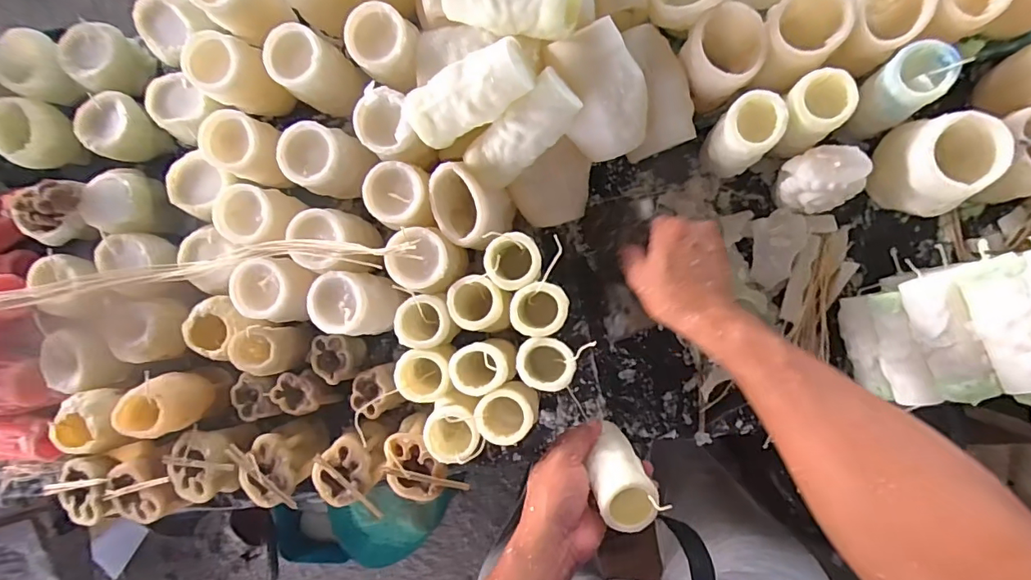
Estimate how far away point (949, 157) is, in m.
0.415
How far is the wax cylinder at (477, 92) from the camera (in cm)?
44.5
